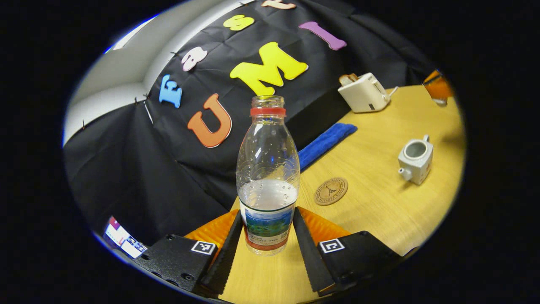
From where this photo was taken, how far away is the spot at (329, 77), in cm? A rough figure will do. 54
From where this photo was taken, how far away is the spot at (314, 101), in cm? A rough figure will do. 58
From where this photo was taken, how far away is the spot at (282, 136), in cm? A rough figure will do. 10
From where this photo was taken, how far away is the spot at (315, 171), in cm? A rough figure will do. 42
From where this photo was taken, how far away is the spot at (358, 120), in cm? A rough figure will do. 49
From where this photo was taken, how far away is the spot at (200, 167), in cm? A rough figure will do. 77
